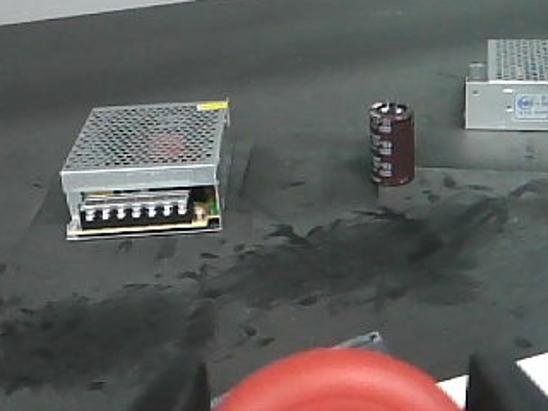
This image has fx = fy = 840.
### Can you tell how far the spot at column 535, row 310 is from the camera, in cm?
43.6 cm from the camera.

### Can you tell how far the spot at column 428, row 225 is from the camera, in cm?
51.9 cm from the camera.

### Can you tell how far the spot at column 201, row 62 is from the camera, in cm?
81.5 cm from the camera.

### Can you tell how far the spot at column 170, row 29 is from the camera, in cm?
91.0 cm from the camera.

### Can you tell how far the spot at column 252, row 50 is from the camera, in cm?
83.5 cm from the camera.

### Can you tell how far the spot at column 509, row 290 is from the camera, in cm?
45.3 cm from the camera.

